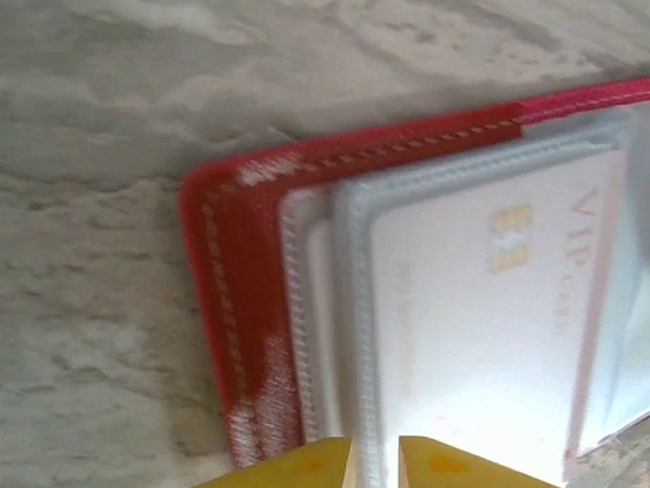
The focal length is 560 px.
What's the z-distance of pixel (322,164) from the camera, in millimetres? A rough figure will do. 83 millimetres
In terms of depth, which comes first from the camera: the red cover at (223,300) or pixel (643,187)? The red cover at (223,300)
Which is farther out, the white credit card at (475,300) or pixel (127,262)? The white credit card at (475,300)
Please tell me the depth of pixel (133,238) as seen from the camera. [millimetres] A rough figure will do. 78 millimetres
